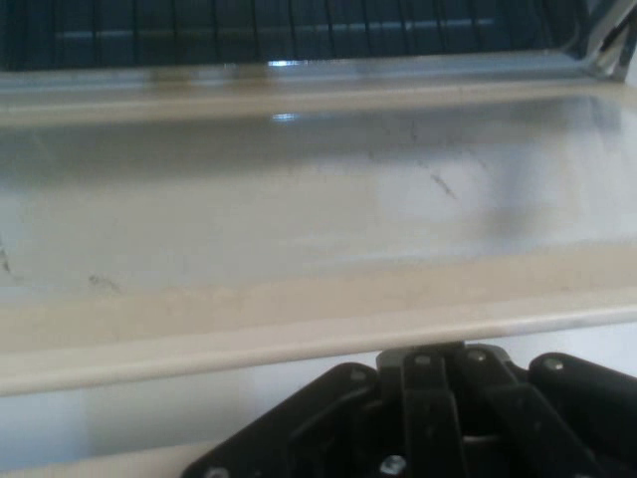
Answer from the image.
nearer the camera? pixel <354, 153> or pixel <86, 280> pixel <86, 280>
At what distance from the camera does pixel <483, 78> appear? 41.0 centimetres
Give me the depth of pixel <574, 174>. 41.3 centimetres
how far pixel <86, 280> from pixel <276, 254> 10.9 centimetres
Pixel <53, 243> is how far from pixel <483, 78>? 29.3 centimetres
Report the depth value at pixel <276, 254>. 36.5 centimetres
